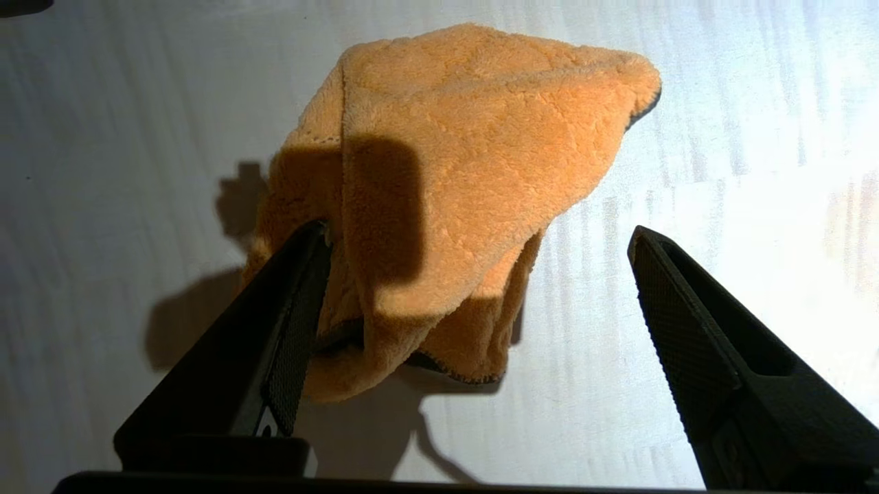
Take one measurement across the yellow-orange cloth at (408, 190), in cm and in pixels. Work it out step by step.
Physical span: about 11.4 cm
Opposite edges: (296, 127), (535, 261)
Apparent span = sqrt((535 - 296)^2 + (261 - 127)^2) = 274 px
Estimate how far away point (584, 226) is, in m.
0.224
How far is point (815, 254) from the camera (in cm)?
24.0
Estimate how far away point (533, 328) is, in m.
0.229
